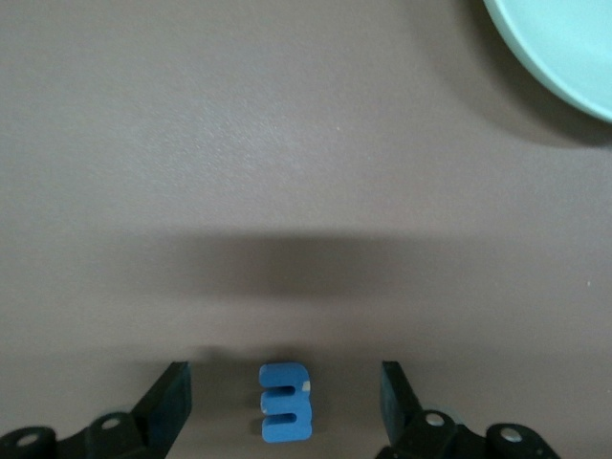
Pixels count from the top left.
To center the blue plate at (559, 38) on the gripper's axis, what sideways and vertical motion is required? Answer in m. right by 0.127 m; up by 0.152 m
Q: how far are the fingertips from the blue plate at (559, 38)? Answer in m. roughly 0.198 m
